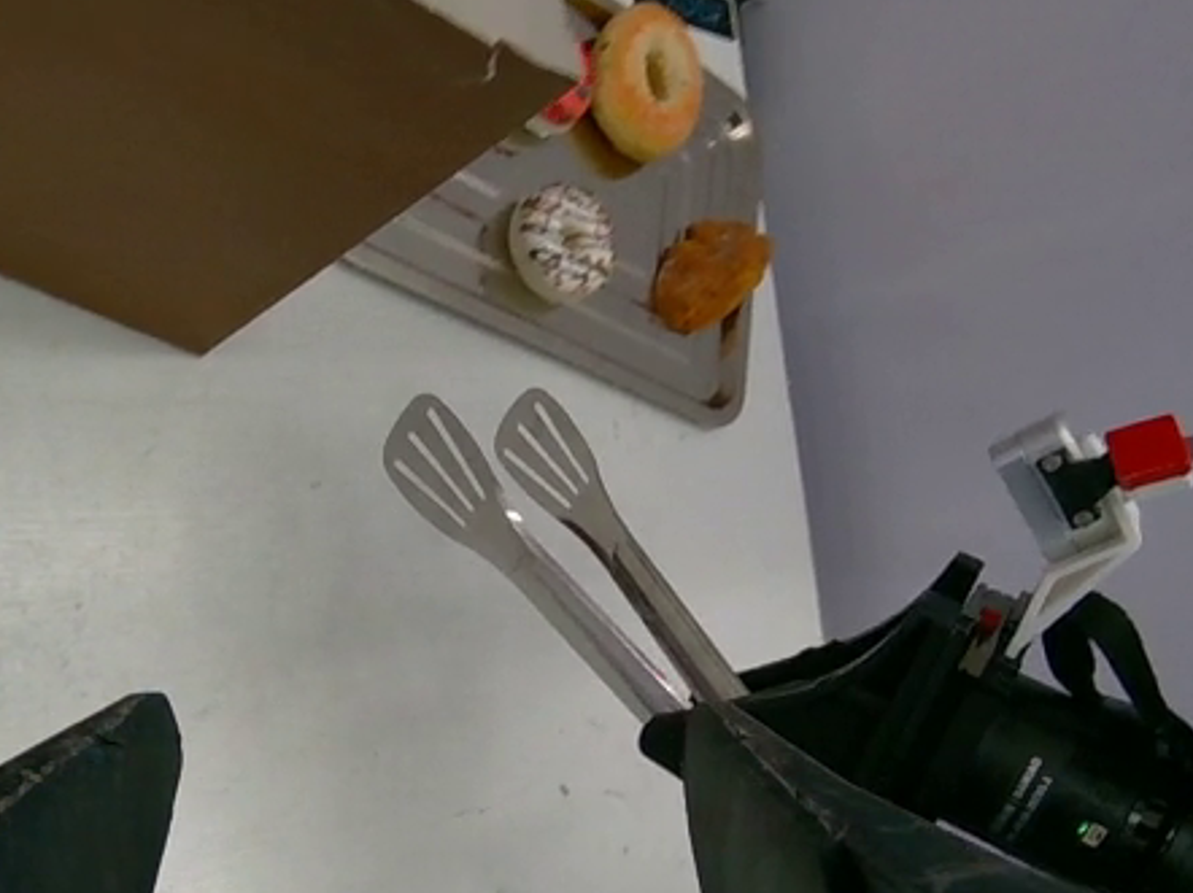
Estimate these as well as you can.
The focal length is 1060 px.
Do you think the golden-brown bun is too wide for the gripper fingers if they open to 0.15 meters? no
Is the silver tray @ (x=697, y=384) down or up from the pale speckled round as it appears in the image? down
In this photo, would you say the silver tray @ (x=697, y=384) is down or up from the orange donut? down
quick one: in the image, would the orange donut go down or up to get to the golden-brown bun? down
